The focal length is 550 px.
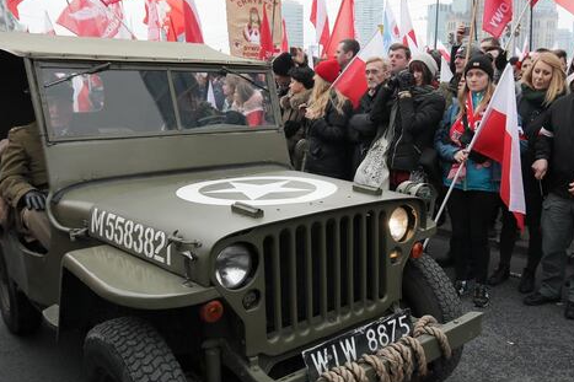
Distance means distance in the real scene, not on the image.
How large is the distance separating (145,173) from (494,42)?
204 inches

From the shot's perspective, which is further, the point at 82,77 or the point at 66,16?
the point at 66,16

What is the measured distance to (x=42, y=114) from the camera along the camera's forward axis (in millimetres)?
3222

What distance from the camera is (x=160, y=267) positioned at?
2337 mm

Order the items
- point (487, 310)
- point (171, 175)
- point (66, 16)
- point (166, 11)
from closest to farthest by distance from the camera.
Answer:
point (171, 175) → point (487, 310) → point (66, 16) → point (166, 11)

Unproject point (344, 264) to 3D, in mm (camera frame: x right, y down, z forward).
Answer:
(270, 342, 2505)

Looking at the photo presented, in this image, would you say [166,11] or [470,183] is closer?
[470,183]

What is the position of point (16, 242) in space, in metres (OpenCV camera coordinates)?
(-1.73, 0.34, 3.73)

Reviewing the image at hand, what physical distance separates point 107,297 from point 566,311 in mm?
3651

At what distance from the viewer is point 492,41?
685 cm

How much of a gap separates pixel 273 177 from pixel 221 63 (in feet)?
3.08

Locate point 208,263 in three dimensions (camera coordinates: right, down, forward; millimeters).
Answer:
(-290, 273, 2082)

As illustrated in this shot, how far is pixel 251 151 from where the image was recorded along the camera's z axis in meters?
3.72

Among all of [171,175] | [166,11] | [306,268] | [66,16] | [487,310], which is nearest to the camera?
[306,268]

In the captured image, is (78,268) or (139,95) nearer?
(78,268)

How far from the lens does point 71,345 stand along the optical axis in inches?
163

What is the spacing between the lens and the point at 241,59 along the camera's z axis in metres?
3.86

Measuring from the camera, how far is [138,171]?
3.34 m

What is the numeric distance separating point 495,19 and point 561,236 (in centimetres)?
329

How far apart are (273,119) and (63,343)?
89.9 inches

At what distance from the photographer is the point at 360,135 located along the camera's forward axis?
212 inches

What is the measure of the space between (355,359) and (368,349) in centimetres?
9

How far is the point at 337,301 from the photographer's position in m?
2.44
